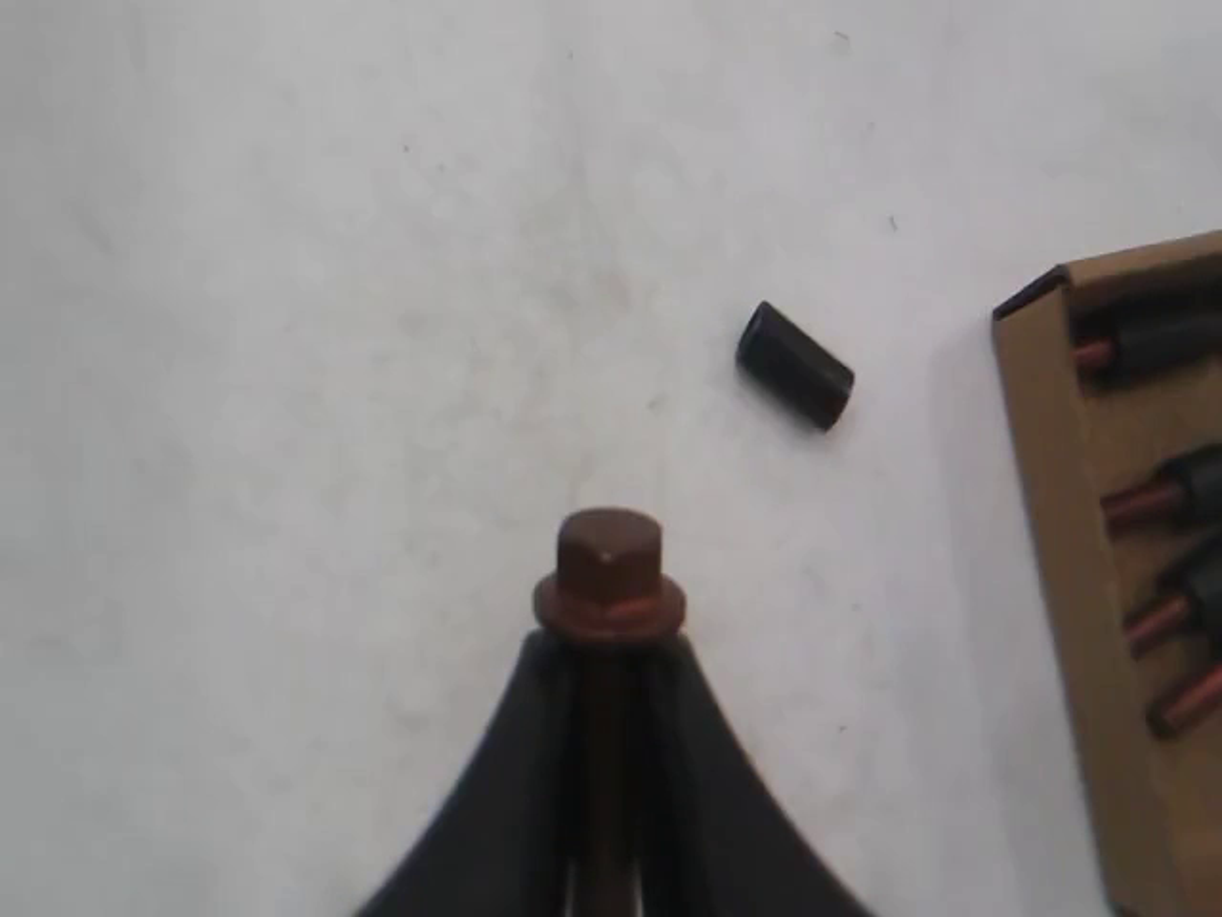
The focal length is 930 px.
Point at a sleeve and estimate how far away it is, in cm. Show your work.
Location: (795, 365)
Opposite edges: (745, 330), (842, 408)
Span in the image = sqrt((842 - 745)^2 + (408 - 330)^2) = 124 px
Actual span: about 3.5 cm
Depth = focal length * actual span / span in the image = 930 * 3.5 / 124 = 26.2 cm
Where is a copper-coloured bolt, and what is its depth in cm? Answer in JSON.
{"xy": [606, 570], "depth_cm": 10.1}
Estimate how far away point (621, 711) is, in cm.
10.2
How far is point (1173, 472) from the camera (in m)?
0.269
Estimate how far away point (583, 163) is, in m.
0.272
